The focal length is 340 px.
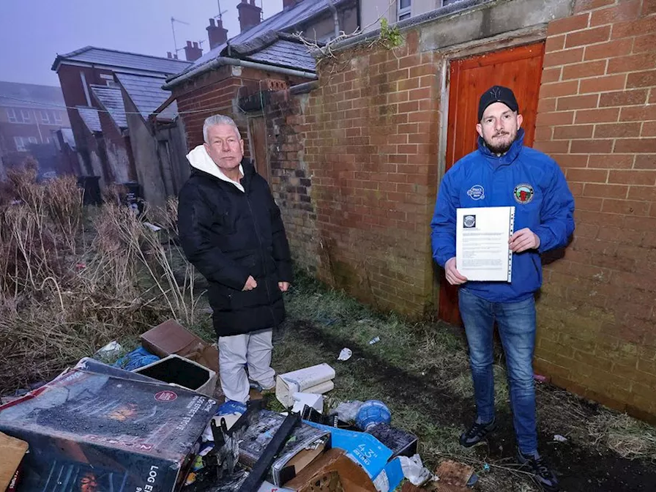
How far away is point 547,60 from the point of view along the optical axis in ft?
7.16

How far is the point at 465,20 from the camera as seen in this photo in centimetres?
266

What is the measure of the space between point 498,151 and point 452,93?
5.05 feet

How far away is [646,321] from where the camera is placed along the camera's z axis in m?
1.94

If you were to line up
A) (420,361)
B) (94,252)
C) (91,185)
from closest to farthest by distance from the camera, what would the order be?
(420,361) < (94,252) < (91,185)

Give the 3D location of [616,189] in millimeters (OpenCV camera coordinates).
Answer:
(1937, -381, 1953)

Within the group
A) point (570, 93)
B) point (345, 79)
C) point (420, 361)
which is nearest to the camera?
point (570, 93)

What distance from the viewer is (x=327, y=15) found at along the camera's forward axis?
35.9 ft

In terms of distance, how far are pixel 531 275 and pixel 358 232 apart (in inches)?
102

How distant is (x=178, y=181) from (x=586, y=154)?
9144mm

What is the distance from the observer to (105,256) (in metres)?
4.66

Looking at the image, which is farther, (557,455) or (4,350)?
(4,350)

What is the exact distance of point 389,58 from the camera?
3.36 metres

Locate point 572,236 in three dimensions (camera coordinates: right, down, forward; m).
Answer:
(1.82, -0.07, 2.22)

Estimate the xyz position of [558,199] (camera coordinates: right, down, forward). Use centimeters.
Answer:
(133, -27, 174)

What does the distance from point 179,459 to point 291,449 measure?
0.55m

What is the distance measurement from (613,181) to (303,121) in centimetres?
372

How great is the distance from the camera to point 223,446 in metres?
1.99

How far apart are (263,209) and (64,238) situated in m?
4.69

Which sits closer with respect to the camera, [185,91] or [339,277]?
[339,277]

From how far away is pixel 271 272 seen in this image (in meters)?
2.80

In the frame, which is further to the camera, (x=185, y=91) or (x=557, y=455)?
(x=185, y=91)

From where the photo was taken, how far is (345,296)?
4.69m
